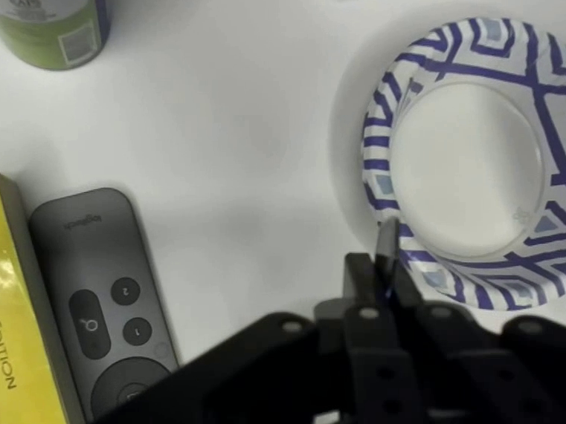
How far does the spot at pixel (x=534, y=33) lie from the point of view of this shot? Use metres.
0.285 m.
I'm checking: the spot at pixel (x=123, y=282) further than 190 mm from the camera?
Yes.
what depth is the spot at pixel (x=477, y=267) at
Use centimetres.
29.1 cm.
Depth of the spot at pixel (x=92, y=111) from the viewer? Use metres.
0.262 m.
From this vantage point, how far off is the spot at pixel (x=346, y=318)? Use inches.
5.0 in.
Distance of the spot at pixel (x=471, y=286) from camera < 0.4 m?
Yes.
